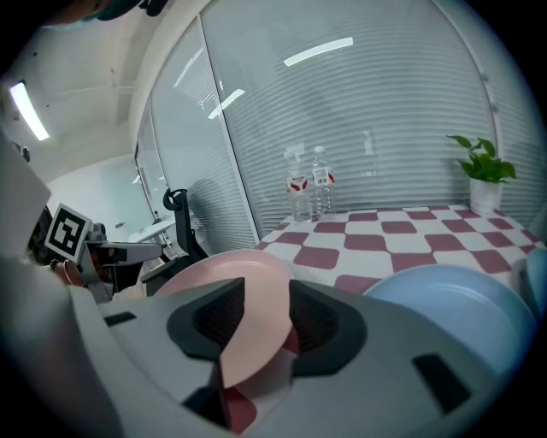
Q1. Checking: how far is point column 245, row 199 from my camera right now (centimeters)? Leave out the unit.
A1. 62.6

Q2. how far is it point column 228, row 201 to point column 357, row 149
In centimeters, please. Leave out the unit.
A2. 66.7

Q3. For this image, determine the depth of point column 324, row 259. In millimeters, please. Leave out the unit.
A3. 226

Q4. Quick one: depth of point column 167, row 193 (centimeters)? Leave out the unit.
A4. 79.3

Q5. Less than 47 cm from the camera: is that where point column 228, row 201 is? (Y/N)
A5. N

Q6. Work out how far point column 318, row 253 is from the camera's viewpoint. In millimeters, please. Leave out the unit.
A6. 248

